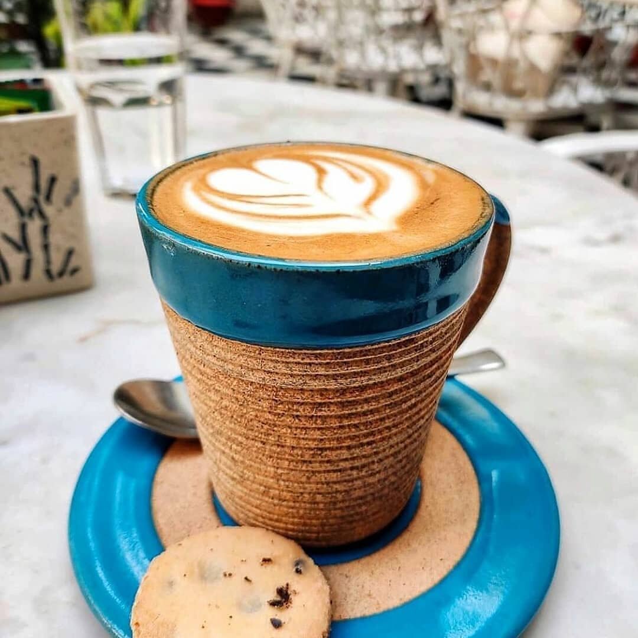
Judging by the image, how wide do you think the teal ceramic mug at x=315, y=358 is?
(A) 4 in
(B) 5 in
A
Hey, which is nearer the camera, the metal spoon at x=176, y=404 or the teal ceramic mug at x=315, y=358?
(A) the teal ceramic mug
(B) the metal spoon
A
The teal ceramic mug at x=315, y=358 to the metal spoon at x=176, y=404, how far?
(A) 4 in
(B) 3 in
A
